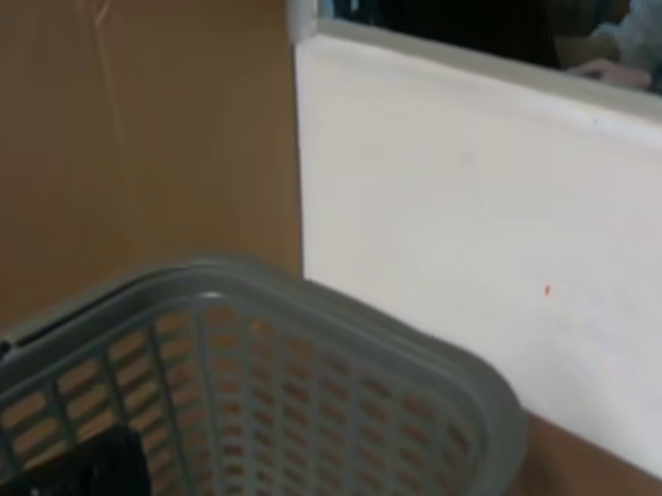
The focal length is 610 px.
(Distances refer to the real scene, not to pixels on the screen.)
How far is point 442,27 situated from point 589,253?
0.281 m

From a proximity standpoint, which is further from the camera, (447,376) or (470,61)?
(470,61)

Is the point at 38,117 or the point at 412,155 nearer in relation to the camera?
the point at 38,117

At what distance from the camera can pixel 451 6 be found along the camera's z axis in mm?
616

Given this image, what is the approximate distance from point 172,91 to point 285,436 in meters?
0.343

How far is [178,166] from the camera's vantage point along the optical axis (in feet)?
2.157

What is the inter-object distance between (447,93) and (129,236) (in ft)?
1.140

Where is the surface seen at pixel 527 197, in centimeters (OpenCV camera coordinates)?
(19.7, -5.1, 59.3)

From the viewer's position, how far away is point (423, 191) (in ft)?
2.231

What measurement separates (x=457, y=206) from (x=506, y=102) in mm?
131

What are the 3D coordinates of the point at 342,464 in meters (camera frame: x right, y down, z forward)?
(0.011, 0.172, 0.492)

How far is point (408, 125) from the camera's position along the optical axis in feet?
2.165

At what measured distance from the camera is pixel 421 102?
638 mm

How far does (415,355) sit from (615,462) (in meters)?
0.387

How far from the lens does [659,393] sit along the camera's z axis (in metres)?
0.571

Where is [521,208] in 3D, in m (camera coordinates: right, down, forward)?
(0.194, -0.040, 0.603)

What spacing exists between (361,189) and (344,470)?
36.5cm

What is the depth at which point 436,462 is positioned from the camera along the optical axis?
39.5cm

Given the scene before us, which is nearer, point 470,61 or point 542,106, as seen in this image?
point 542,106

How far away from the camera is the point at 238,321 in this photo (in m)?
0.474

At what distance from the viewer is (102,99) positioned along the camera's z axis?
0.572m

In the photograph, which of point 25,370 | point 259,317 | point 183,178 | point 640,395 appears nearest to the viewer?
point 25,370

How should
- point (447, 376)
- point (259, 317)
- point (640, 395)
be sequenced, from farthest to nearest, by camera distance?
point (640, 395)
point (259, 317)
point (447, 376)
